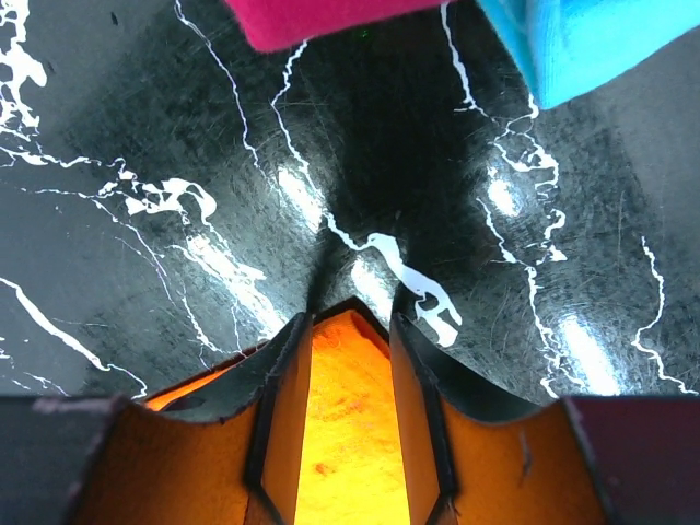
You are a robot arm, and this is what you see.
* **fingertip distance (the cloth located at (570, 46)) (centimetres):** 10.2
